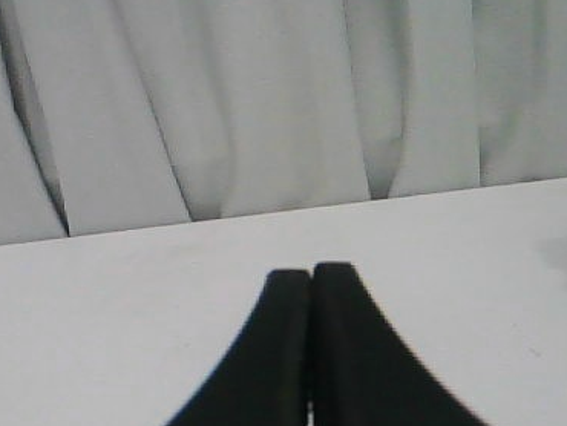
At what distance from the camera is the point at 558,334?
50.9cm

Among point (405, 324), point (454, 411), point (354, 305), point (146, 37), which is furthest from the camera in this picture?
point (146, 37)

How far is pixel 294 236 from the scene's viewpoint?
684 millimetres

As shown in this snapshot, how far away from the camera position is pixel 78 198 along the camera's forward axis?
2.351ft

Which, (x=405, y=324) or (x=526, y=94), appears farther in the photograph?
(x=526, y=94)

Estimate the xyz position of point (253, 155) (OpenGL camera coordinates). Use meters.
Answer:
(-0.027, 0.052, -0.682)

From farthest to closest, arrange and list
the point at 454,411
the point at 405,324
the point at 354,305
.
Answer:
the point at 405,324 > the point at 354,305 > the point at 454,411

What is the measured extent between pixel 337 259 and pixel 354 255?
17 mm

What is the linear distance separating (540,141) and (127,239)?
395 mm

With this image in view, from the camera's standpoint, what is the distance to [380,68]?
64.3 centimetres

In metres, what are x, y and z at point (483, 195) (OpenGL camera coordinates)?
(0.188, 0.016, -0.697)

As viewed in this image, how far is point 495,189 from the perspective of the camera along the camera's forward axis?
70.5 centimetres

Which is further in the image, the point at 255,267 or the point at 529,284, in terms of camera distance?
the point at 255,267

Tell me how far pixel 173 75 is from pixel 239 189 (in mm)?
122

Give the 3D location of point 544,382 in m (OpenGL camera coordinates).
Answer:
(0.162, -0.104, -0.471)

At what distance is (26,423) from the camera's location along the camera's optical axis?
51.2 cm

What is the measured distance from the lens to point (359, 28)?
62.9 centimetres

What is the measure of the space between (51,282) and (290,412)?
0.627 m

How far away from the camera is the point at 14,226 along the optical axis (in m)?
0.740

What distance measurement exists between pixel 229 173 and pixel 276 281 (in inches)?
23.19

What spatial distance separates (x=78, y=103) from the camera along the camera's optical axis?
2.168 feet

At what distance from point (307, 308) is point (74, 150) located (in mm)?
613
